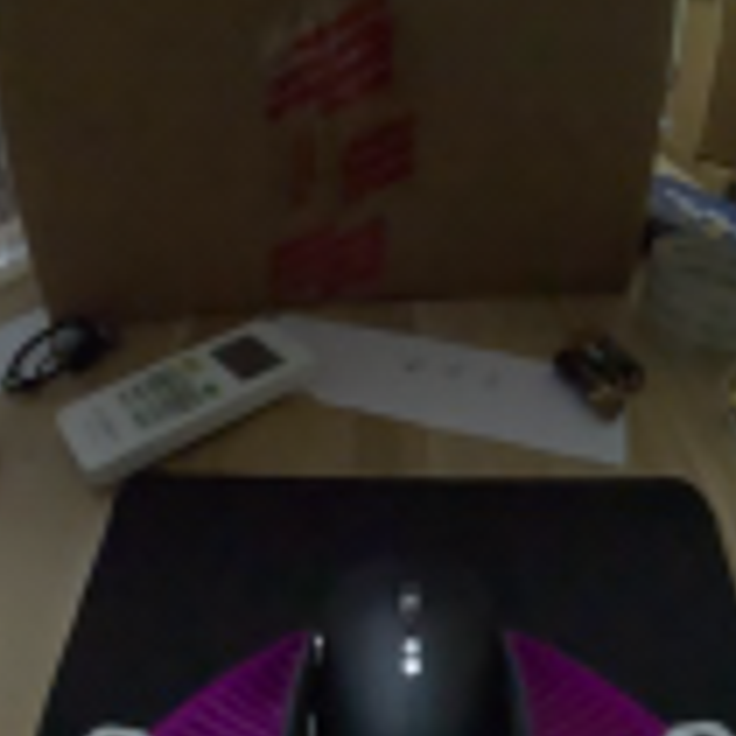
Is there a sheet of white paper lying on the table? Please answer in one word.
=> Yes
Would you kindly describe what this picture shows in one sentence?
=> A dim, blurry view of a wooden table shows a black mat with a dark rounded object between purple gripper fingers, and behind it a white remote control, a white paper, small dark items and a large brown box with red markings.
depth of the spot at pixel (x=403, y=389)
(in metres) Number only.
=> 0.325
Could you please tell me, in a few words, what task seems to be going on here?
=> Possibly handling a computer mouse
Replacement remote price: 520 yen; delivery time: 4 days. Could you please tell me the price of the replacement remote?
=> 520 yen
